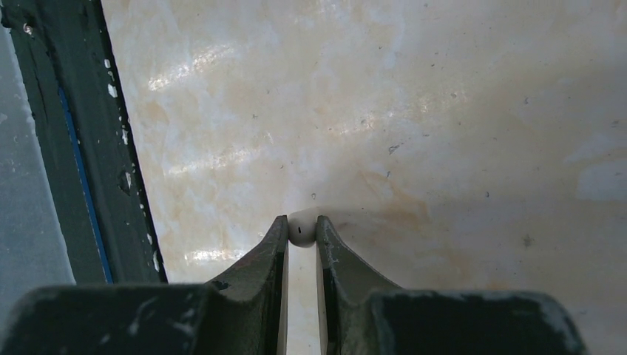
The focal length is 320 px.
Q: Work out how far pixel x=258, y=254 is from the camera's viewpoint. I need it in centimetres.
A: 9.7 cm
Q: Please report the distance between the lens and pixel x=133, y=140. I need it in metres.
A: 0.223 m
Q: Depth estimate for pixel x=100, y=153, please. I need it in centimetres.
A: 24.2 cm
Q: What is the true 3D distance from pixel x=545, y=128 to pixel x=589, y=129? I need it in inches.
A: 0.5 in
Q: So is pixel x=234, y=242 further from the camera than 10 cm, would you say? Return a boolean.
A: true
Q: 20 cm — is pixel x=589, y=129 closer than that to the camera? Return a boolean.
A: true
